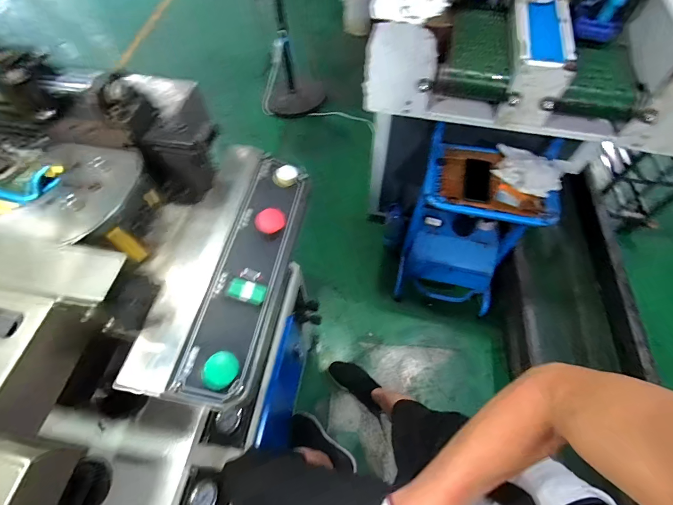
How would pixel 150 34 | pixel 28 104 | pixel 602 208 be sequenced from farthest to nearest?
pixel 150 34 > pixel 602 208 > pixel 28 104

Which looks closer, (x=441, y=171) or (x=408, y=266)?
(x=441, y=171)

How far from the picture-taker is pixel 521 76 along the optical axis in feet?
2.288

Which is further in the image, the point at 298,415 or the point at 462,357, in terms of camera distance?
the point at 462,357

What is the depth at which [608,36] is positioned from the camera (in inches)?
29.73

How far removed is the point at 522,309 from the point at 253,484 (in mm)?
1106

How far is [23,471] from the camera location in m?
0.381

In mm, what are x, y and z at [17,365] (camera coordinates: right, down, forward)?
(-332, 118, 351)

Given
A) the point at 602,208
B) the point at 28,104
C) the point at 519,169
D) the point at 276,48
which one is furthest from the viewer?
the point at 276,48

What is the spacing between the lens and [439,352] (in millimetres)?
1438

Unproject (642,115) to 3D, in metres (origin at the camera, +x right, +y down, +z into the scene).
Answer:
(0.647, -0.289, 0.712)

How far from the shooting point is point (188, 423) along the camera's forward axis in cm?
61.7

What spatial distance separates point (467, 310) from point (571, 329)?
38.4 centimetres

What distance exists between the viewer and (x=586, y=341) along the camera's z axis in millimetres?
1258

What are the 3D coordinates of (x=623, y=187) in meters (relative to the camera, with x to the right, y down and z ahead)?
(1.613, -0.364, 1.896)

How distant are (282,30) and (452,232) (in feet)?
4.966

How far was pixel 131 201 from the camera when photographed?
45.7 centimetres

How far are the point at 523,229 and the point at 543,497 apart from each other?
113.0 centimetres

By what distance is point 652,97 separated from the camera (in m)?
0.711

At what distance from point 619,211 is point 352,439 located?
176.3 centimetres

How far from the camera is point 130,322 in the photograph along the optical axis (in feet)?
1.472

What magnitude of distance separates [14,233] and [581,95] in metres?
1.052

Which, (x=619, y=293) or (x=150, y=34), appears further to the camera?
(x=150, y=34)
